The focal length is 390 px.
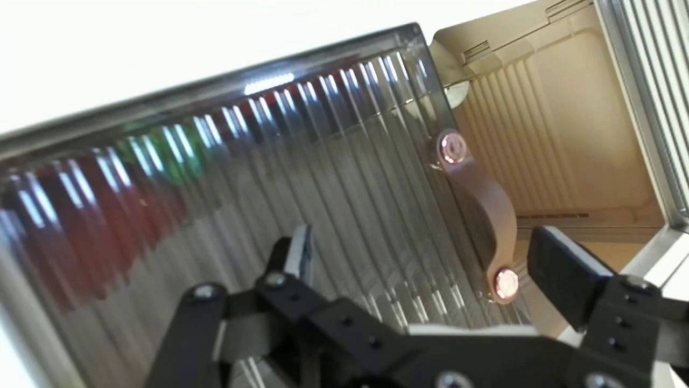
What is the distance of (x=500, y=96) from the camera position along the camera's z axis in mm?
442

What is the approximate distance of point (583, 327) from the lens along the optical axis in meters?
0.131

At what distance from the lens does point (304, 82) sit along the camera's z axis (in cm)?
17.4

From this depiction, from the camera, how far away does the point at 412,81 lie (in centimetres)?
20.0

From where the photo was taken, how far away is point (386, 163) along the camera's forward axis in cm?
19.1

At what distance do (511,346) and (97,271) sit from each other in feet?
0.421

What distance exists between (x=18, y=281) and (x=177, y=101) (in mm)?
77

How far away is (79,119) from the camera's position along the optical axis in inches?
5.27

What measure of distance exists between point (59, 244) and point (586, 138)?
420 mm

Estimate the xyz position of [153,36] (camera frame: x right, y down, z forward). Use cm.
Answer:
(-7.1, -5.8, 14.7)

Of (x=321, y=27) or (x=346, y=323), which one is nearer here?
(x=346, y=323)

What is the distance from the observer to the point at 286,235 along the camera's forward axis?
0.541 ft

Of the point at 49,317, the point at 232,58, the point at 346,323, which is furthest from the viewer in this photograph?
the point at 232,58

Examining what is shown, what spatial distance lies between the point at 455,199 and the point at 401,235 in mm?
36

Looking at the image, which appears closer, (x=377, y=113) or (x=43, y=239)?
(x=43, y=239)

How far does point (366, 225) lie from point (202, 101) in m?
0.088

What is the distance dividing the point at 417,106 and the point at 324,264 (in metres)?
0.093

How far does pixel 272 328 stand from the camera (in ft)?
0.371

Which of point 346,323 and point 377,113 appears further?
point 377,113

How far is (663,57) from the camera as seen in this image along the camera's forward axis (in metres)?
0.284

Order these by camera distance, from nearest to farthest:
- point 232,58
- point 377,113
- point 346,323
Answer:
point 346,323 → point 232,58 → point 377,113

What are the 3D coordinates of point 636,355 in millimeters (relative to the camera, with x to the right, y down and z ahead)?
(60, 33, 81)

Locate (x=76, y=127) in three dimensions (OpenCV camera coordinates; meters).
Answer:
(-0.091, -0.023, 0.134)
